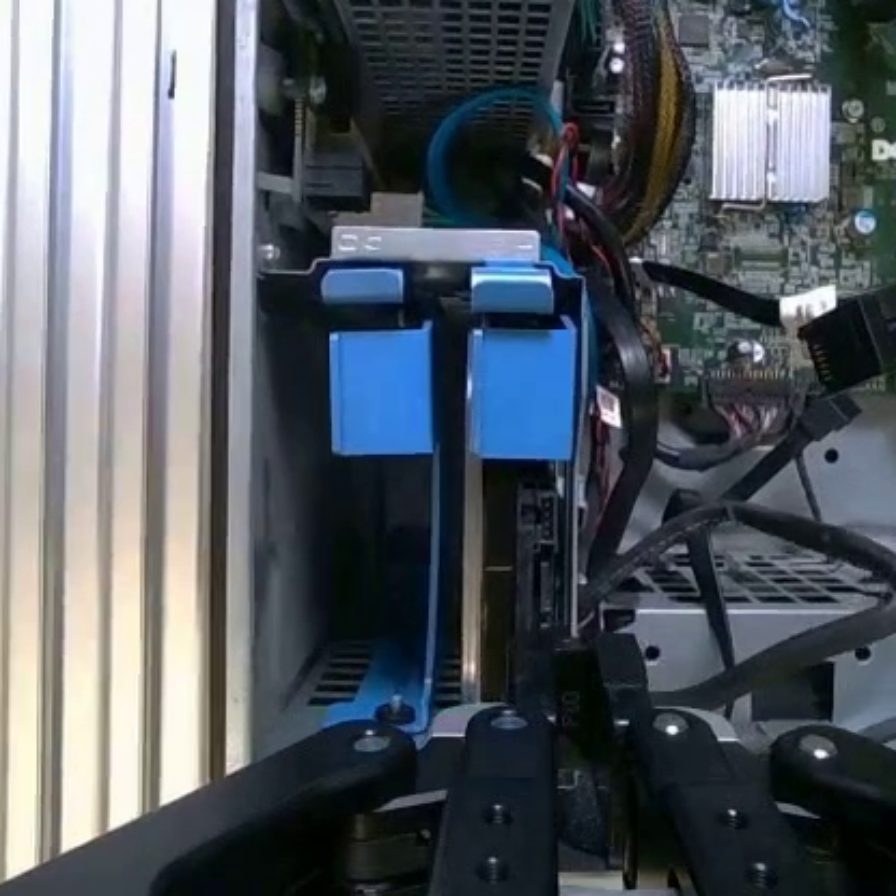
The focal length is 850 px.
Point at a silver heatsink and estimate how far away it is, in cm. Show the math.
Pixel: (772, 130)
Endpoints: (714, 143), (830, 143)
Span in pixels = 830 - 714 = 116 px
Physical span ≈ 4.2 cm
Depth = focal length * physical span / span in pixels = 850 * 4.2 / 116 = 30.8 cm
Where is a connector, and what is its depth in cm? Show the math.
Pixel: (849, 343)
Endpoints: (812, 361), (885, 327)
Span in pixels = sqrt((885 - 812)^2 + (361 - 327)^2) = 81 px
Physical span ≈ 1.3 cm
Depth = focal length * physical span / span in pixels = 850 * 1.3 / 81 = 13.6 cm
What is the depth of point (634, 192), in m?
0.252
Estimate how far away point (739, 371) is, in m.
0.317
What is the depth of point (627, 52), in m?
0.243
